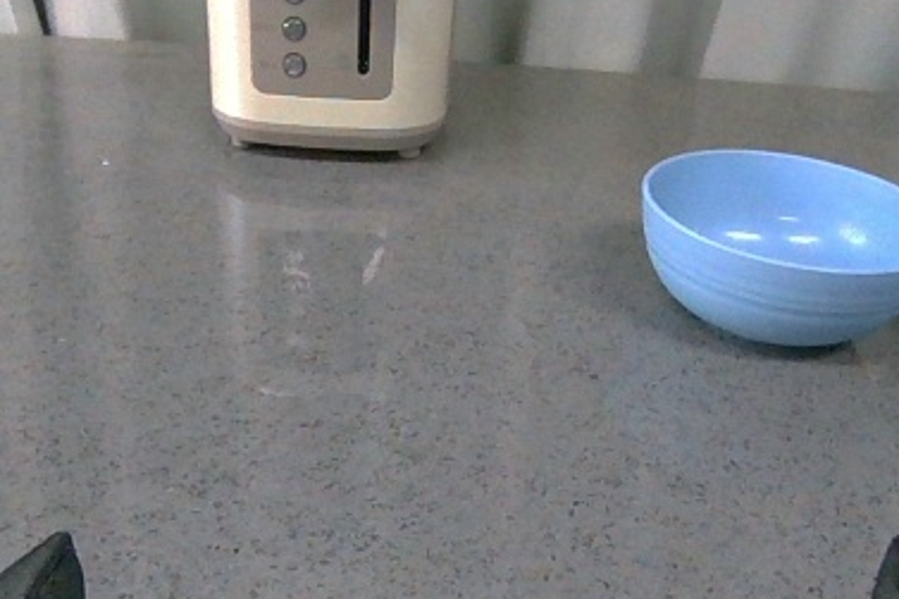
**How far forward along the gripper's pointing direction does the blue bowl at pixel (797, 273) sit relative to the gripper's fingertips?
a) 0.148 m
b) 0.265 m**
b

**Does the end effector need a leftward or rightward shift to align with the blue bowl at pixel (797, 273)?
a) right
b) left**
a

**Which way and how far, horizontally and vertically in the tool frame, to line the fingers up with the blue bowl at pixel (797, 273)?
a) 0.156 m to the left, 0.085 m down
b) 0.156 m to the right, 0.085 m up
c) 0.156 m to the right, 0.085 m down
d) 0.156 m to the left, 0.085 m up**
c

